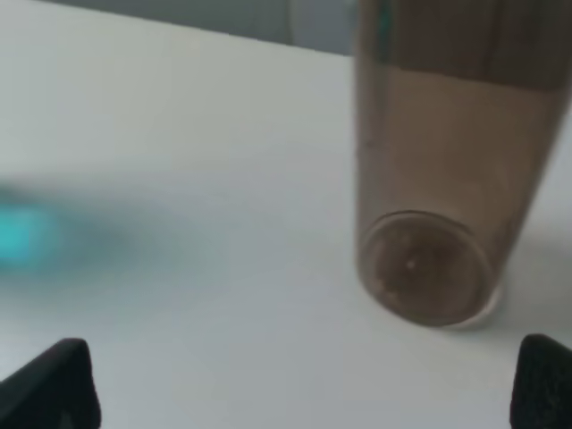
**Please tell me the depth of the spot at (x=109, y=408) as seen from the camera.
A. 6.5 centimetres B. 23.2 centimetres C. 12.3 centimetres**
B

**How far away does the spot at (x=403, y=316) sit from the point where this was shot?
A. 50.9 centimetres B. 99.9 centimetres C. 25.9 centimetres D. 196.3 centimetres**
C

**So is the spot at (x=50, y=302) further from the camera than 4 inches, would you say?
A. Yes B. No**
A

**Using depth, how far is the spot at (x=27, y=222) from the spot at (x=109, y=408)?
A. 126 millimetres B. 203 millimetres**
A

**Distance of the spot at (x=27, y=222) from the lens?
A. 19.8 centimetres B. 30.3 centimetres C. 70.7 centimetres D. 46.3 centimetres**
B

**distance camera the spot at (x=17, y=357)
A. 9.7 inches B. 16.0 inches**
A

